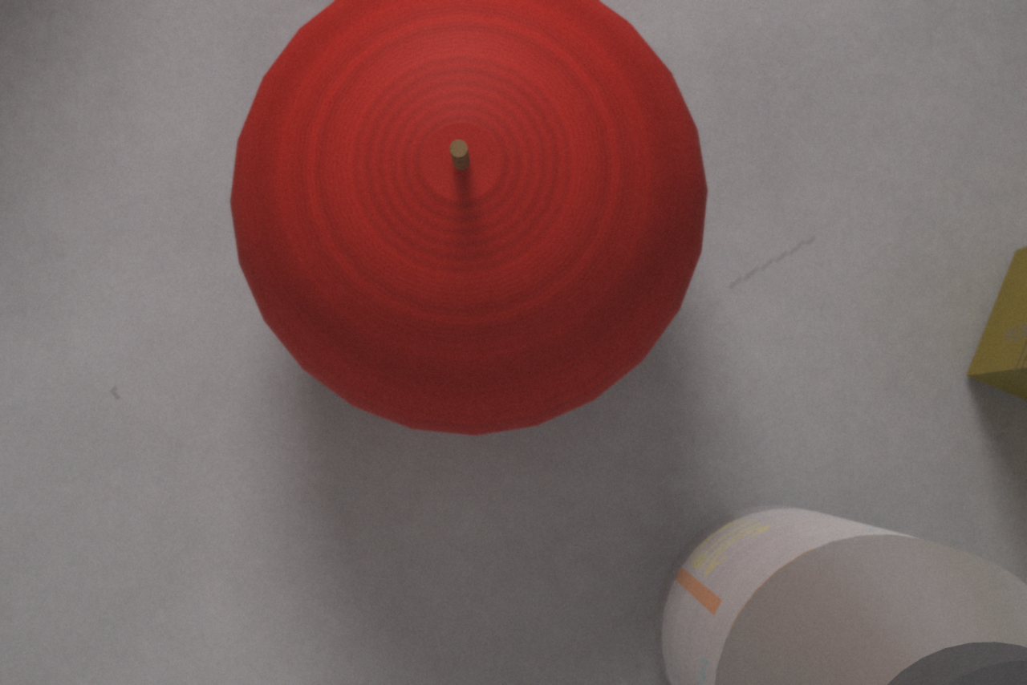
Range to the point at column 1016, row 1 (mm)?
296
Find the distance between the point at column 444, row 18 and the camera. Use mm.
227
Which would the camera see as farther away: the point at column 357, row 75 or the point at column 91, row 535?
point at column 91, row 535
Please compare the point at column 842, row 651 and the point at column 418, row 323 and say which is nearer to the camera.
point at column 842, row 651
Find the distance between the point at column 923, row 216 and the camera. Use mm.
294
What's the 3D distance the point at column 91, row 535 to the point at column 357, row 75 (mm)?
116
